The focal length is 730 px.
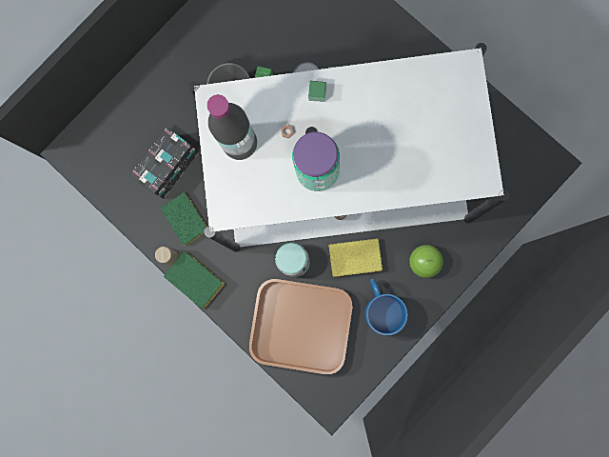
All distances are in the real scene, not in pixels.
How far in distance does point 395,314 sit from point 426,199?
37.4 cm

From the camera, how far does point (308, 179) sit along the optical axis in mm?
1109

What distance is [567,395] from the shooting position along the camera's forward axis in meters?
2.394

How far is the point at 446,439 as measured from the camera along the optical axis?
1.346 m

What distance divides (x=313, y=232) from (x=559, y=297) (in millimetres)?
512

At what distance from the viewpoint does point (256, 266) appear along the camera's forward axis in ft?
5.039

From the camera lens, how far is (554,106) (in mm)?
2498

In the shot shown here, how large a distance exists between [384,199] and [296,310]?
40.5 centimetres

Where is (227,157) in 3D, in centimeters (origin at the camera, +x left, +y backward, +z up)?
(12.9, -123.2, 11.9)

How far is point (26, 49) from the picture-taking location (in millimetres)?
2601

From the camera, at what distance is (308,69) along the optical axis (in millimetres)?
1439

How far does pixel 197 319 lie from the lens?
2472 mm

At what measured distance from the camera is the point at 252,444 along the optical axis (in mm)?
2420

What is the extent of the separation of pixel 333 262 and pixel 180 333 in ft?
3.680

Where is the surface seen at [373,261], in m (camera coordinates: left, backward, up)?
(-0.141, -1.493, -0.067)

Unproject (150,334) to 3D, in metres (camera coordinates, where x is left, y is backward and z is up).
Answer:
(0.520, -2.474, -0.359)

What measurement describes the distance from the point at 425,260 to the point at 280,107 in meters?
0.449

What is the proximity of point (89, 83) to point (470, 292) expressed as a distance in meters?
1.440
